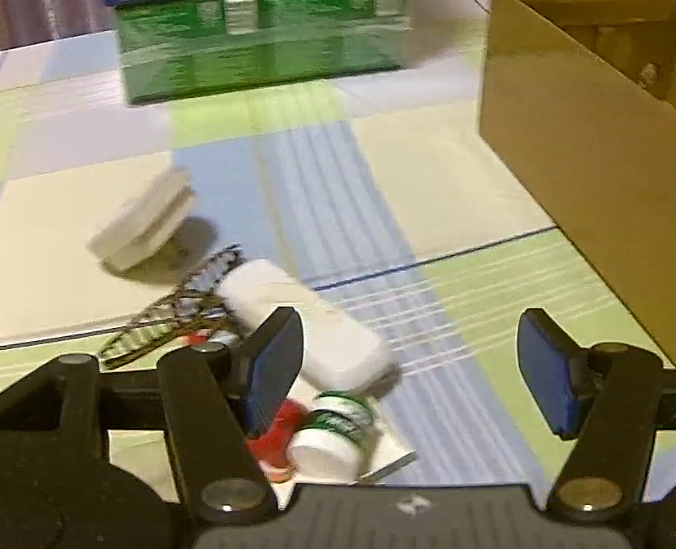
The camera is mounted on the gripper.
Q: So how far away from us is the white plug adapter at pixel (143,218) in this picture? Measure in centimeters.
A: 33.2 centimeters
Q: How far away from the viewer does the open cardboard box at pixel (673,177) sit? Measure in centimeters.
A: 26.3 centimeters
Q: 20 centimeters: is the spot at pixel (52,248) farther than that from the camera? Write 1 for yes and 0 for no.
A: 1
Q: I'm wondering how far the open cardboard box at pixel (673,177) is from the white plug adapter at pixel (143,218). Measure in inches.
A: 11.1 inches
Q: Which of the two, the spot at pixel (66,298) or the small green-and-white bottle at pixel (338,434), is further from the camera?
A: the spot at pixel (66,298)
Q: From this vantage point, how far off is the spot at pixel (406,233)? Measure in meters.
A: 0.395 meters
